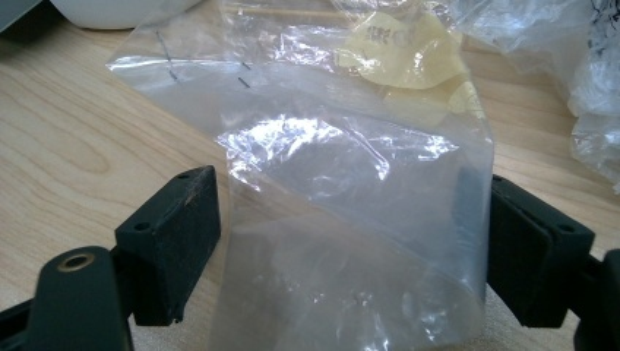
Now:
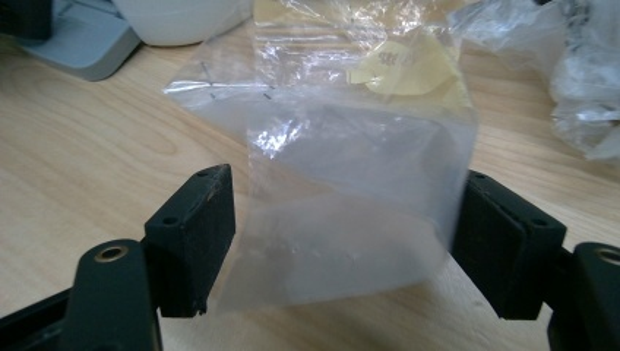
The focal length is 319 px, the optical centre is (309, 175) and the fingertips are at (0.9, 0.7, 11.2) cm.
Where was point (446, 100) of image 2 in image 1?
[453, 103]
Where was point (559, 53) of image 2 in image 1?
[580, 55]
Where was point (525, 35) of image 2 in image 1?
[544, 34]
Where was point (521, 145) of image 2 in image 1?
[532, 166]
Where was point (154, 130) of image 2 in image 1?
[81, 140]
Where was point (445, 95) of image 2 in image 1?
[451, 97]
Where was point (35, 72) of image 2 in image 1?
out of view
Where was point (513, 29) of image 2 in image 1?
[531, 27]
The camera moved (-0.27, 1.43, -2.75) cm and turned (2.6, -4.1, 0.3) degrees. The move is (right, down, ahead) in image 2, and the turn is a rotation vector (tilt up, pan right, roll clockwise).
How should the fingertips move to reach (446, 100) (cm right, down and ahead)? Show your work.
Match in image 1: (453, 103)
Lens distortion: small
Corrected for the turn = (453, 103) rotated by (-2.6, 4.1, -0.3) degrees = (480, 115)
Parallax in x = 480 - 446 = 34 px
Pixels from centre = 480 - 309 = 171 px
Depth = (focal length × move right - pixels from centre × move ahead) / parallax = (319 × (-0.27) - 171 × (-2.75)) / 34 = (-86.13 - (-470.25)) / 34 = 384.12 / 34 = 11.3 cm
Right of the camera = (x - centre x) × depth / focal length = (446 - 309) × 11.3 / 319 = 4.9 cm
Down from the camera = (y - centre y) × depth / focal length = (100 - 175) × 11.3 / 319 = -2.7 cm
From the fingertips = (right, down, depth) - fingertips = (4.9, -2.7, 11.3) - (0.9, 0.7, 11.2) = (4.0, -3.4, 0.1) cm
Between the fingers? no
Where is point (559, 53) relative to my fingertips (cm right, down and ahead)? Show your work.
Match in image 1: (580, 55)
Lens distortion: small
Corrected for the turn = (580, 55) rotated by (-2.6, 4.1, -0.3) degrees = (616, 62)
Parallax in x = 616 - 559 = 57 px
Pixels from centre = 616 - 309 = 307 px
Depth = (focal length × move right - pixels from centre × move ahead) / parallax = (319 × (-0.27) - 307 × (-2.75)) / 57 = (-86.13 - (-844.25)) / 57 = 758.12 / 57 = 13.3 cm
Right of the camera = (x - centre x) × depth / focal length = (559 - 309) × 13.3 / 319 = 10.4 cm
Down from the camera = (y - centre y) × depth / focal length = (53 - 175) × 13.3 / 319 = -5.1 cm
From the fingertips = (right, down, depth) - fingertips = (10.4, -5.1, 13.3) - (0.9, 0.7, 11.2) = (9.5, -5.8, 2.1) cm
Between the fingers? no
